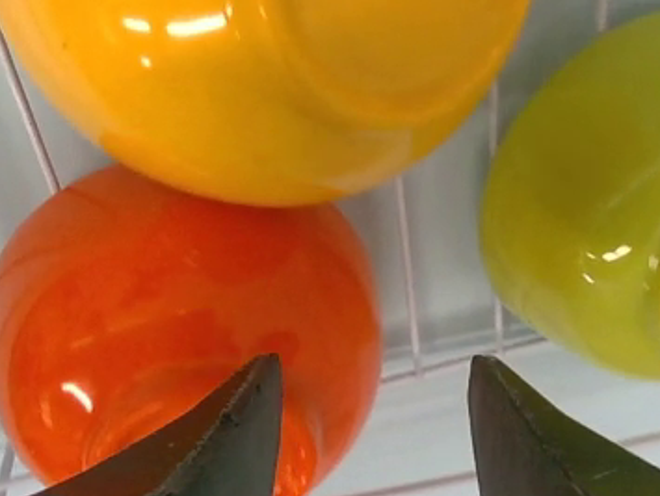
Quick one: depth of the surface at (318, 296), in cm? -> 16.0 centimeters
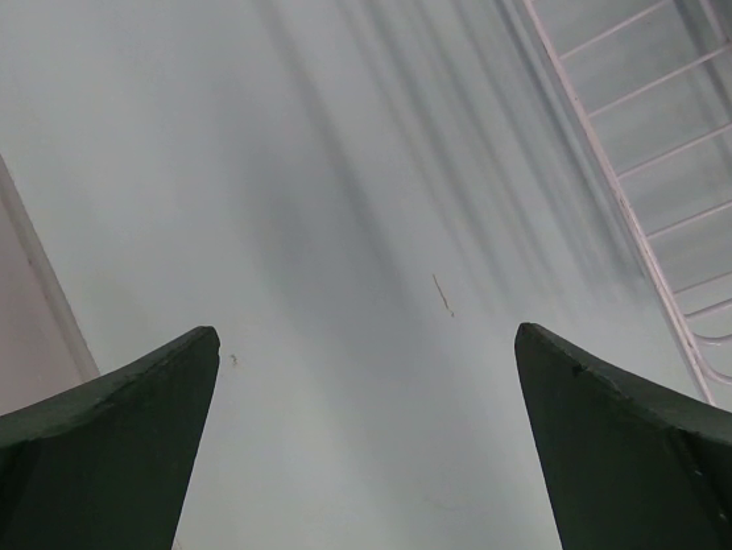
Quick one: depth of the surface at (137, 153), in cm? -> 31.3 centimeters
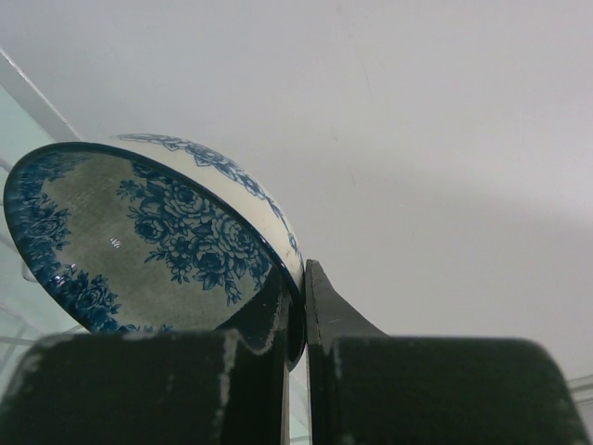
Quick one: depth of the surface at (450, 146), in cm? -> 33.6 centimeters
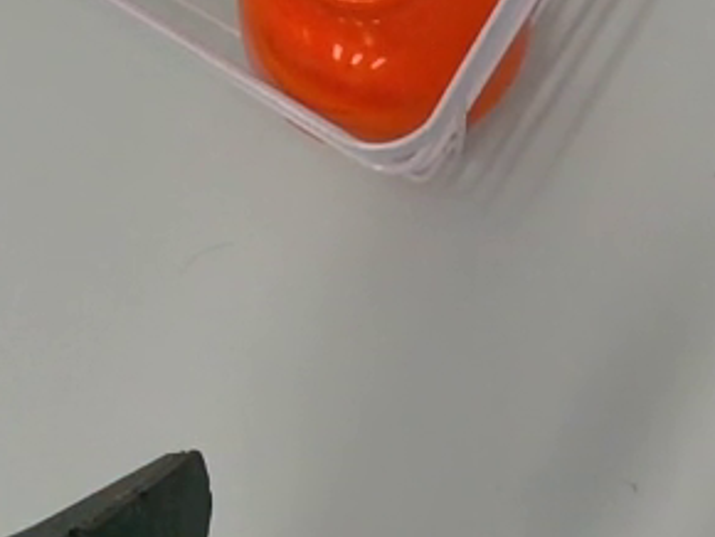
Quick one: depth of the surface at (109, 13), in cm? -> 44.0 centimeters
